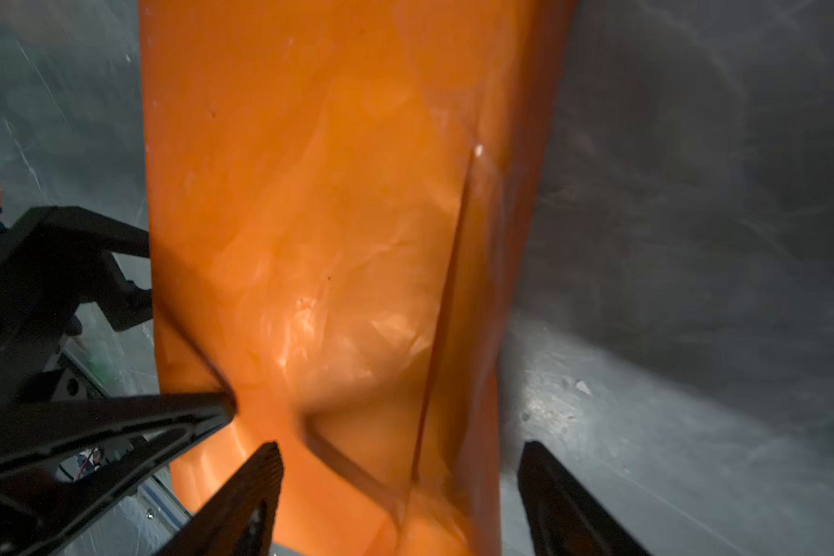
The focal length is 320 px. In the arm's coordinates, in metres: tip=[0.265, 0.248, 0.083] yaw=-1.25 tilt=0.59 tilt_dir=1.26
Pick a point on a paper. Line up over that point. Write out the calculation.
Paper: at (316, 248)
Where the gripper would land: (464, 367)
Offset right in the image ≈ -0.018 m
Offset up in the image ≈ 0.059 m
Image right, in the arm's axes = (cos(yaw), sin(yaw)) = (cos(-1.25), sin(-1.25)) = (0.315, -0.949)
Image up, in the arm's axes = (-sin(yaw), cos(yaw)) = (0.949, 0.315)
Move = offset right × image right + offset up × image up = -0.018 × (0.315, -0.949) + 0.059 × (0.949, 0.315) = (0.050, 0.036) m
Goal = tip + move = (0.265, 0.248) + (0.050, 0.036) = (0.315, 0.284) m
Length of the move = √(0.050² + 0.036²) = 0.062 m
Lined up already (within 0.02 m)? 0.062 ≥ 0.02, so no
